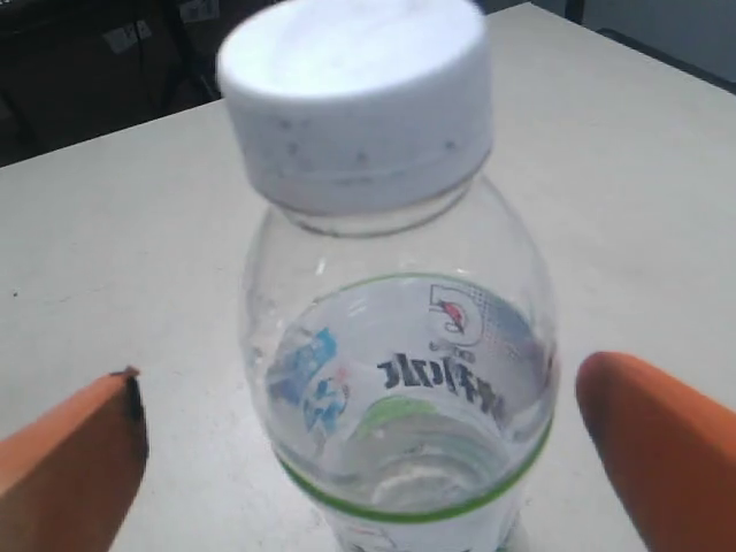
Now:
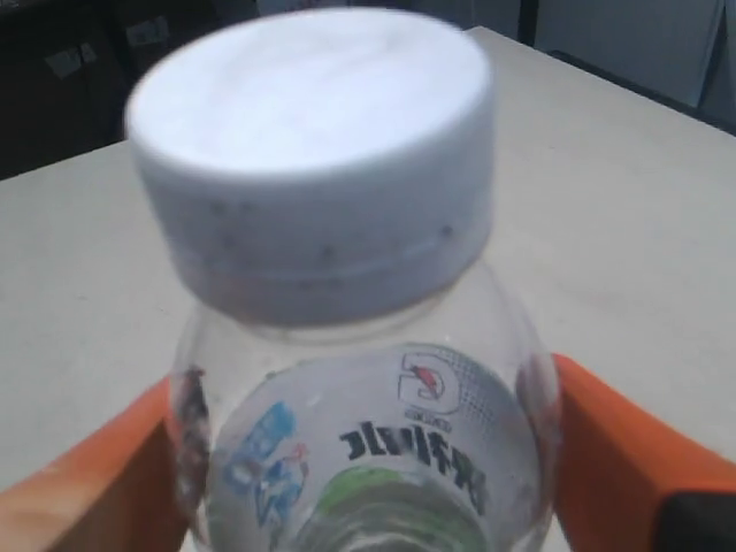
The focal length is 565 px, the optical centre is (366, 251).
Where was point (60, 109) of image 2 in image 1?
[116, 85]
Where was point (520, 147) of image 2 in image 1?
[560, 123]
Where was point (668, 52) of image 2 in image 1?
[722, 32]
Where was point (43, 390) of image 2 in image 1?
[109, 333]
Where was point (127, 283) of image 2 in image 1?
[183, 242]
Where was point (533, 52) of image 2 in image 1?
[578, 29]
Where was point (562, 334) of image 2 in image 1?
[589, 299]
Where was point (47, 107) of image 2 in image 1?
[104, 82]
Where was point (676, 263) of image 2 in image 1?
[707, 237]
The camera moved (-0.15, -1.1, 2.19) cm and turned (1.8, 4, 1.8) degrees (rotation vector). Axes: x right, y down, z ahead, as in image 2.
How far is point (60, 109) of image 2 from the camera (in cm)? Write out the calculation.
Match in image 1: (116, 85)
Lens distortion: small
Without the rotation = (116, 85) rotated by (-1.8, -4, -1.8) degrees = (65, 107)
Disparity in x = 65 − 60 = 5 px, too small to triangulate
Depth by eye ≈ 142.3 cm
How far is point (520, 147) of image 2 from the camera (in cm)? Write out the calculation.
Match in image 1: (560, 123)
Lens distortion: small
Without the rotation = (560, 123) rotated by (-1.8, -4, -1.8) degrees = (512, 139)
Disparity in x = 512 − 520 = -8 px, too small to triangulate
Depth by eye ≈ 44.8 cm
